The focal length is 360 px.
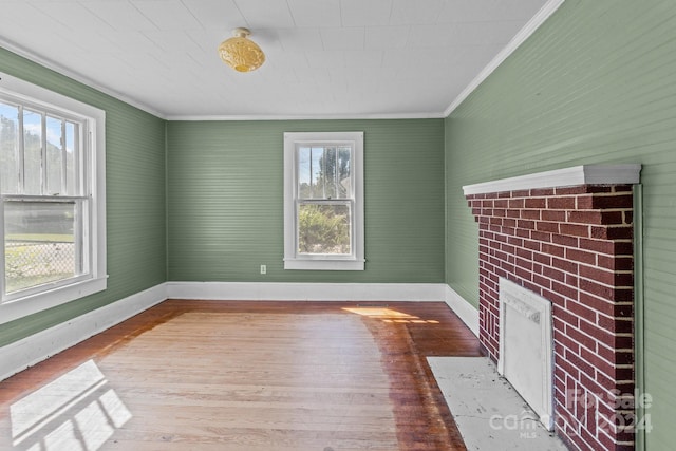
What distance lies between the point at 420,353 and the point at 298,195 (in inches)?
108

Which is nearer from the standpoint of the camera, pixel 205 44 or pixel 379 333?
pixel 205 44

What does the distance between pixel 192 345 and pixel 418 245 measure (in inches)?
122

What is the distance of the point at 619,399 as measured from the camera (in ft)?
5.33

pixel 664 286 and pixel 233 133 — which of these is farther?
pixel 233 133

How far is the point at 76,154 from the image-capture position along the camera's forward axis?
143 inches

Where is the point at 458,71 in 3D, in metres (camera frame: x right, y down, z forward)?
(1.14, -1.46, 3.39)

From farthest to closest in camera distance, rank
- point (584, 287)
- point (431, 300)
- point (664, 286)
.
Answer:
point (431, 300)
point (584, 287)
point (664, 286)

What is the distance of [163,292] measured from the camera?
5070mm

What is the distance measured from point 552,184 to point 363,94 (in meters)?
2.67

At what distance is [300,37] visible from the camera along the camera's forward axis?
8.84 ft

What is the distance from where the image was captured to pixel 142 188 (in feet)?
15.1

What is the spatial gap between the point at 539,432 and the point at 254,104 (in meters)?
4.19

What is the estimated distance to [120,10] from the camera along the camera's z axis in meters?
2.32

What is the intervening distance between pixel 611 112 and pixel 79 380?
3898 millimetres

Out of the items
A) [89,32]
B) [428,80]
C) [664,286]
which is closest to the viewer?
[664,286]

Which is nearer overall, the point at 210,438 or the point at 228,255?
the point at 210,438

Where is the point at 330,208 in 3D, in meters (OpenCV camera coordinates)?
(-0.11, -0.24, 5.07)

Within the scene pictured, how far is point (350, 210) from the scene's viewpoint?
5055 mm

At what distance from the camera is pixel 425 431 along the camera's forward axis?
2.16 metres

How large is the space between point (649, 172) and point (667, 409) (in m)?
0.99

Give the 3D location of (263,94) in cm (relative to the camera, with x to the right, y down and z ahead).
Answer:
(-84, -147, 404)

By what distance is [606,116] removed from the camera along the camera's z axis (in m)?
1.80
